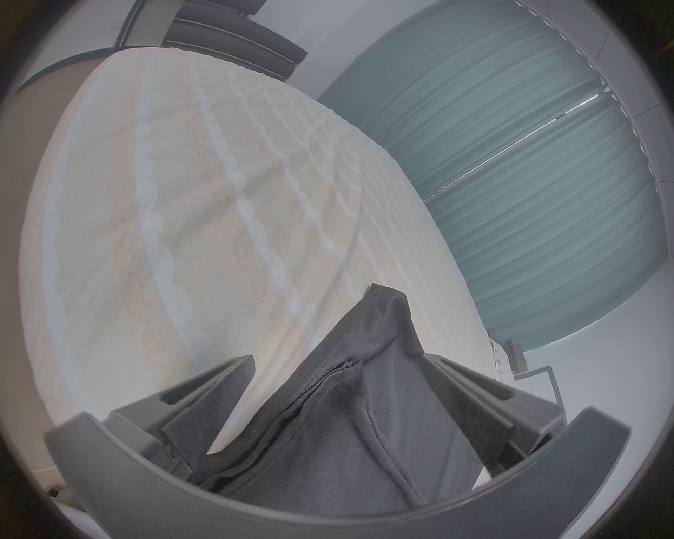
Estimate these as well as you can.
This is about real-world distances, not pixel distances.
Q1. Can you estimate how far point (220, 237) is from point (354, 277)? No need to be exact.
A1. Around 14 centimeters

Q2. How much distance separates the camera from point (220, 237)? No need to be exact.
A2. Around 12 centimeters

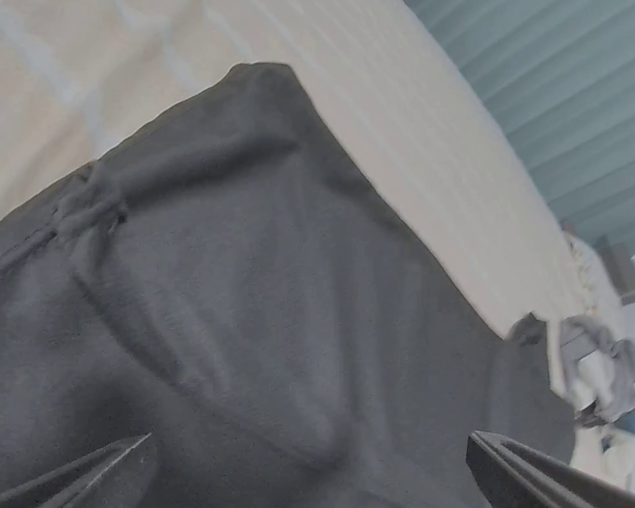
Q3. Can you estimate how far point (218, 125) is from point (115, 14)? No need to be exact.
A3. Around 11 centimeters

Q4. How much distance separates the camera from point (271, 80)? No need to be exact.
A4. Around 19 centimeters

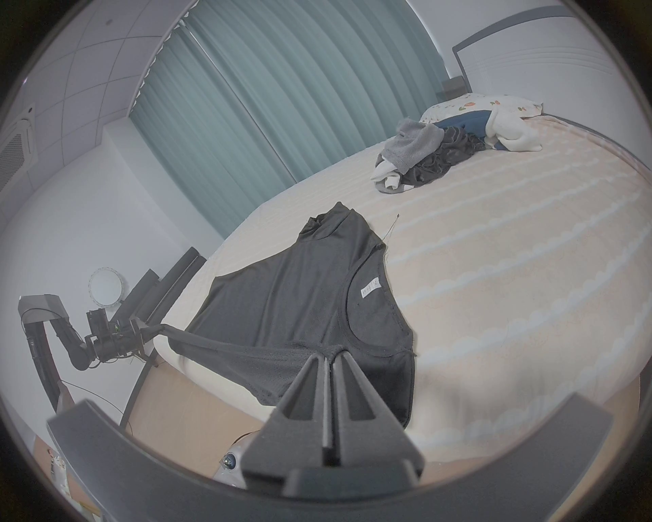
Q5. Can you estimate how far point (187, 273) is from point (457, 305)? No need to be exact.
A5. Around 272 centimeters

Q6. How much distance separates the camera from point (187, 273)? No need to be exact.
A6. Around 199 centimeters

